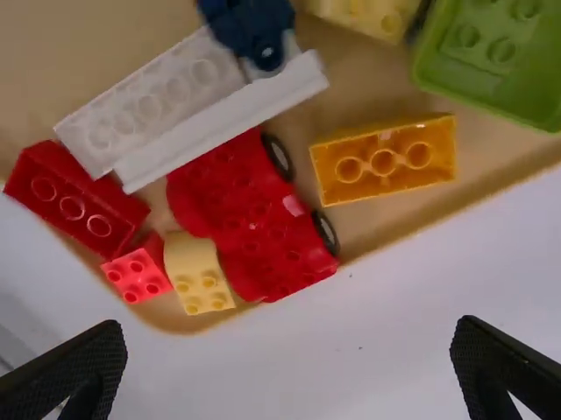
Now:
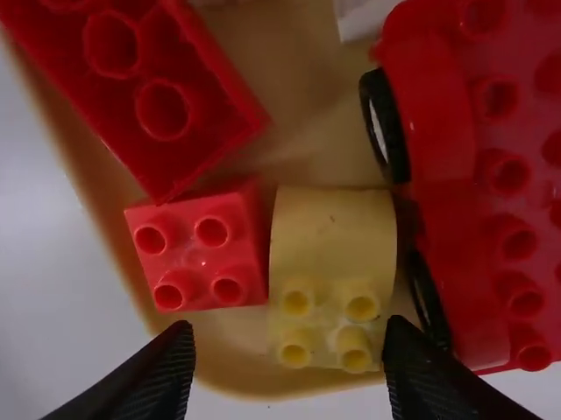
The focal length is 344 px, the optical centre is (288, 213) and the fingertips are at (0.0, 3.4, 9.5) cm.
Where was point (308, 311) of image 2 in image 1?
[189, 289]
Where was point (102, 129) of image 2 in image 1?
[78, 238]
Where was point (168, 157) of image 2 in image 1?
[108, 242]
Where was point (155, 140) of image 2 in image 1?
[100, 237]
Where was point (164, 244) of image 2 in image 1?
[120, 276]
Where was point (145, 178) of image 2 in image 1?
[101, 252]
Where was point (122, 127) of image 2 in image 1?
[85, 235]
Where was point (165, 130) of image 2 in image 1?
[102, 233]
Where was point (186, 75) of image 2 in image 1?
[103, 211]
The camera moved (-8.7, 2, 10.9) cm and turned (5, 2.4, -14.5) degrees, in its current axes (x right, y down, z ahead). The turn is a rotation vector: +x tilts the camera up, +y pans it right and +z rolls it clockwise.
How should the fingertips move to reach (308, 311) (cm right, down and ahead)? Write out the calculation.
Match in image 1: (189, 289)
Lens distortion: small
Without the rotation = (189, 289) rotated by (-5, -2.4, 14.5) degrees = (151, 292)
Parallax in x = 151 - 308 = -157 px
Pixels from centre = 151 - 288 = -137 px
Depth = (focal length * move right - pixels from centre * move ahead) / parallax = (344 * (-8.7) - (-137) * 10.9) / (-157) = (-2992.8 - (-1493.3)) / (-157) = -1499.5 / (-157) = 9.6 cm
Right of the camera = (x - centre x) * depth / focal length = (308 - 288) * 9.6 / 344 = 0.6 cm
Down from the camera = (y - centre y) * depth / focal length = (311 - 213) * 9.6 / 344 = 2.7 cm
From the fingertips = (right, down, depth) - fingertips = (0.6, 2.7, 9.6) - (0.0, 3.4, 9.5) = (0.6, -0.7, 0.1) cm
Between the fingers? yes
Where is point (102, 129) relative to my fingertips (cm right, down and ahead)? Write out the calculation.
Match in image 1: (78, 238)
Lens distortion: small
Without the rotation = (78, 238) rotated by (-5, -2.4, 14.5) degrees = (54, 212)
Parallax in y = 212 - 129 = 83 px
Pixels from centre = 212 - 213 = -1 px
Depth = (focal length * move down - pixels from centre * move ahead) / parallax = (344 * 2 - (-1) * 10.9) / 83 = (688 - (-10.9)) / 83 = 698.9 / 83 = 8.4 cm
Right of the camera = (x - centre x) * depth / focal length = (102 - 288) * 8.4 / 344 = -4.5 cm
Down from the camera = (y - centre y) * depth / focal length = (129 - 213) * 8.4 / 344 = -2.1 cm
From the fingertips = (right, down, depth) - fingertips = (-4.5, -2.1, 8.4) - (0.0, 3.4, 9.5) = (-4.5, -5.5, -1.1) cm
Between the fingers? no
